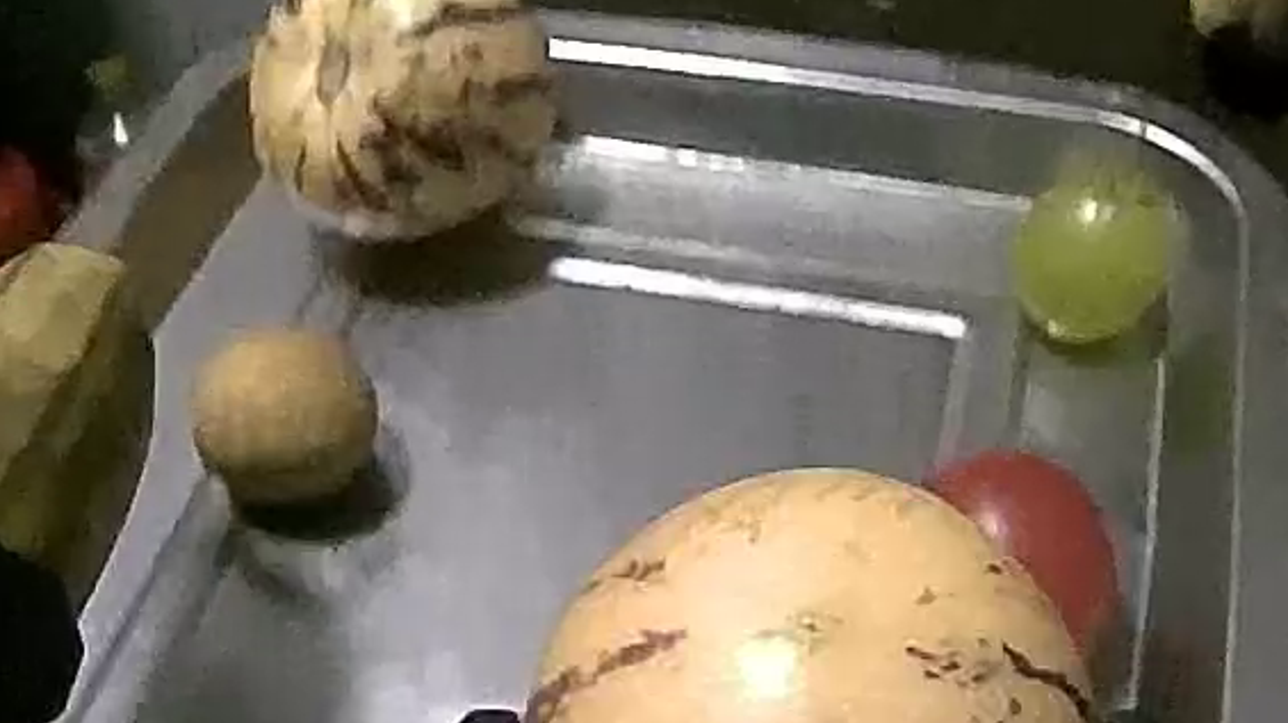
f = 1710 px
To get the small tan round fruit at column 281, row 409 centred in the shot as soon as possible, should the camera turn right or left?
Left.
Is there more horizontal room between the small tan round fruit at column 281, row 409 and the left edge of the photo than between it and the right edge?
No.
